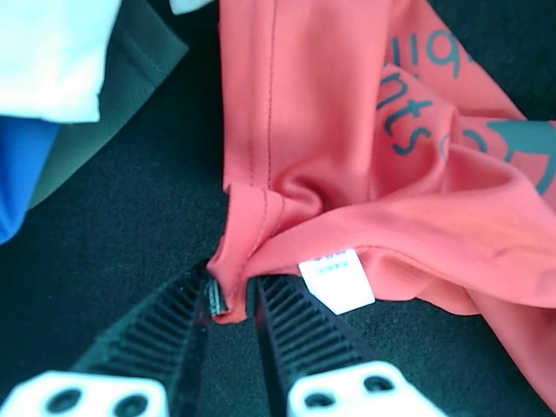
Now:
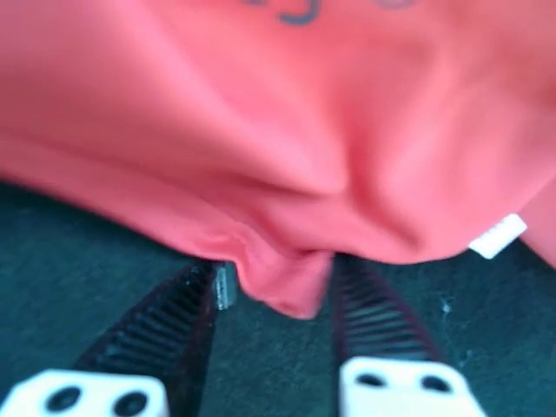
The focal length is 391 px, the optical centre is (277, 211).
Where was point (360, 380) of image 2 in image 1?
on the gripper
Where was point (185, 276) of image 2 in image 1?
on the gripper
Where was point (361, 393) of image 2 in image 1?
on the gripper
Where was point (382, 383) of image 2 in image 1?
on the gripper
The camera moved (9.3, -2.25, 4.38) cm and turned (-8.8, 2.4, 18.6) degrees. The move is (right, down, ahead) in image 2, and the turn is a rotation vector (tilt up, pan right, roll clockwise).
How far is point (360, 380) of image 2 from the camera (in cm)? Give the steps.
Match in image 1: it moves with the camera, so can't triangulate
Estimated depth ~ 7.8 cm
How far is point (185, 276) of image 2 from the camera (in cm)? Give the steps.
Match in image 1: it moves with the camera, so can't triangulate
Estimated depth ~ 11.3 cm
